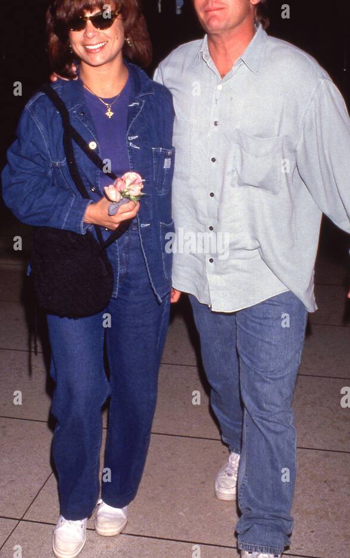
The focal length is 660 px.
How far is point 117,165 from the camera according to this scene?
2111mm

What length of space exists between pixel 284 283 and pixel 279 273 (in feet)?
0.14

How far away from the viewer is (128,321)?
2.24 meters

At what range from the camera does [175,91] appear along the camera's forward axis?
2.34 m

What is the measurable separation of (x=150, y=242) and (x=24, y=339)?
7.85 ft

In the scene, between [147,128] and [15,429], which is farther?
[15,429]

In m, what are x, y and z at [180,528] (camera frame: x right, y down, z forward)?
(0.02, 1.00, 2.65)

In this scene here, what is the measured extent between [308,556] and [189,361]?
1692mm

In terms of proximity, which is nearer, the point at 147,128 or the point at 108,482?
the point at 147,128

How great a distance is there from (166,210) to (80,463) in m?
0.95

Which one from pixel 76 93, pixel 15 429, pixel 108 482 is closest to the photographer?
pixel 76 93

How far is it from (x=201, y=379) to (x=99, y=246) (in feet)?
6.17

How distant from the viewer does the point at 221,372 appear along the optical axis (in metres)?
2.60

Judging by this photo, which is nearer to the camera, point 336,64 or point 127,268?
point 127,268

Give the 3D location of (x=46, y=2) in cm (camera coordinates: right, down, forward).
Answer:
(-241, -521, 1247)

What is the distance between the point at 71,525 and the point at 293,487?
2.81 feet

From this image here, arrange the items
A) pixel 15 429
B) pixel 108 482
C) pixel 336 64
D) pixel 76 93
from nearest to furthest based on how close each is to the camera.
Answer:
pixel 76 93 → pixel 108 482 → pixel 15 429 → pixel 336 64

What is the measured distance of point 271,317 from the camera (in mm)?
2228

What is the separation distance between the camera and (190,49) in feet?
7.90

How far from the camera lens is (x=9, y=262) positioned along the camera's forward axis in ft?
18.9

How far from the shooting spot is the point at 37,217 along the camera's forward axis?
207 cm

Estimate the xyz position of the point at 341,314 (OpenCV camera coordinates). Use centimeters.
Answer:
(119, 25, 468)

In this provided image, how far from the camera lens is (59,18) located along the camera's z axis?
2045 millimetres
